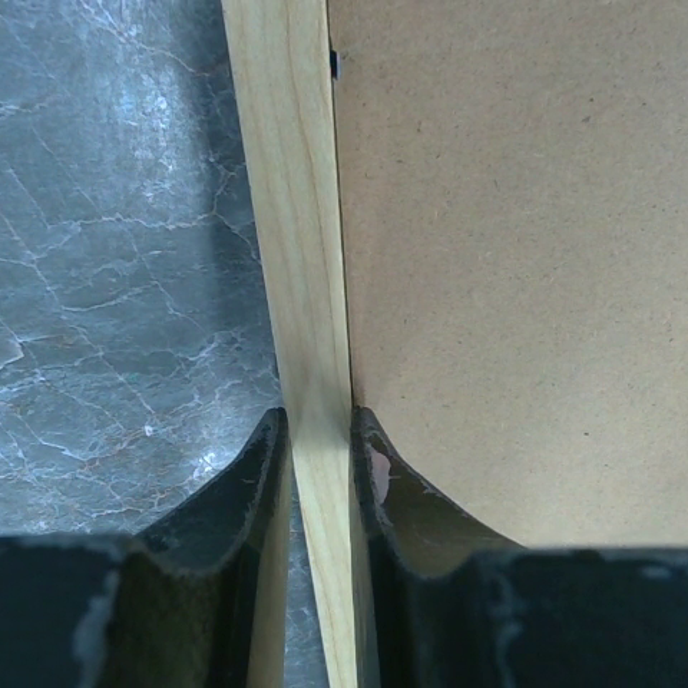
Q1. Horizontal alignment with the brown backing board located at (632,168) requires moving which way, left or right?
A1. That's right.

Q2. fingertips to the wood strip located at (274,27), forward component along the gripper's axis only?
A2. The wood strip located at (274,27): 0.025 m.

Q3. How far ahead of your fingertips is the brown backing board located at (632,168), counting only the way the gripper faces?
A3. About 0.025 m.

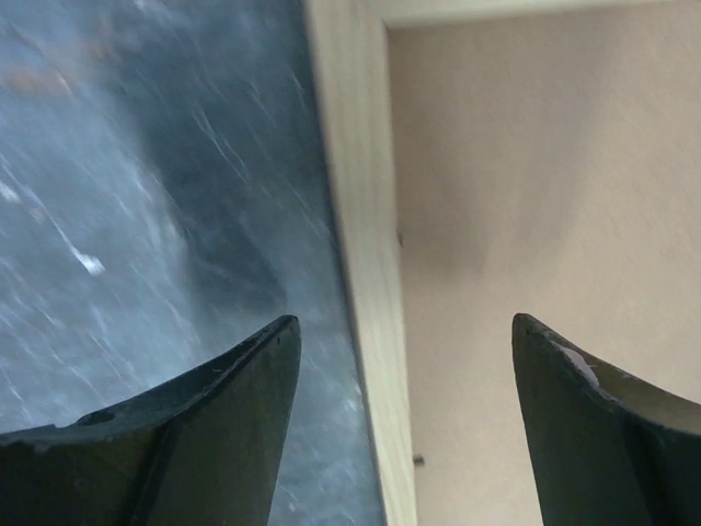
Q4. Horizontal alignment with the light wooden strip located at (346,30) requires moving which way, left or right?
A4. That's left.

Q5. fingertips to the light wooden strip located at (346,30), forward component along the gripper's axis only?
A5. The light wooden strip located at (346,30): 0.025 m.

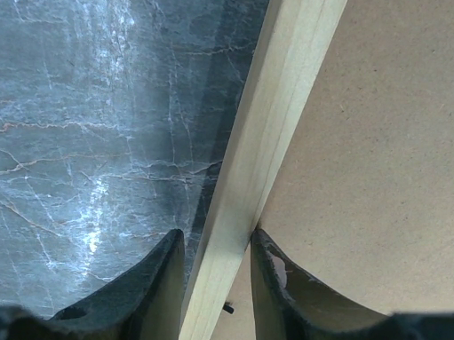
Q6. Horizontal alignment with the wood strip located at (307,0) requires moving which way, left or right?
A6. That's right.

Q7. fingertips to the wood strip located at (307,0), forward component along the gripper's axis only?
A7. The wood strip located at (307,0): 0.018 m.

